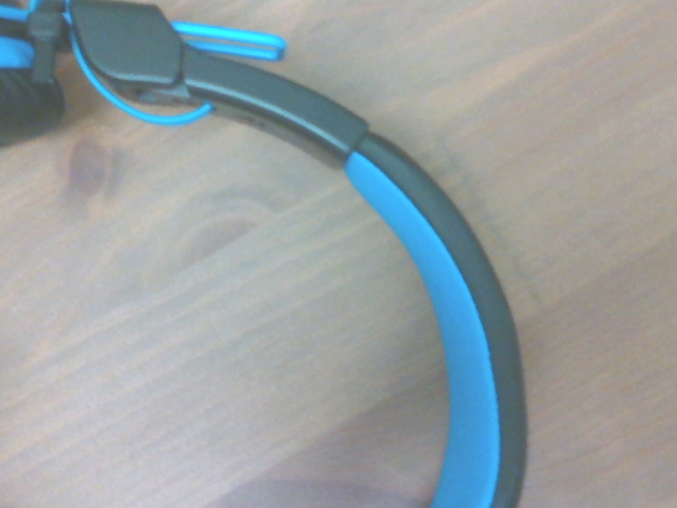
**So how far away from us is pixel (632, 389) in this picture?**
The distance between the lens and pixel (632, 389) is 0.186 m.

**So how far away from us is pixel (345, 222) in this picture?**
The distance between the lens and pixel (345, 222) is 0.191 m.

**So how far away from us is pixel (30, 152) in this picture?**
The distance between the lens and pixel (30, 152) is 0.194 m.

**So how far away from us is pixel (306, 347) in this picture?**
The distance between the lens and pixel (306, 347) is 0.190 m.

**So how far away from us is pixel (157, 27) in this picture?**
The distance between the lens and pixel (157, 27) is 0.161 m.

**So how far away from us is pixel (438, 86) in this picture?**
The distance between the lens and pixel (438, 86) is 0.191 m.

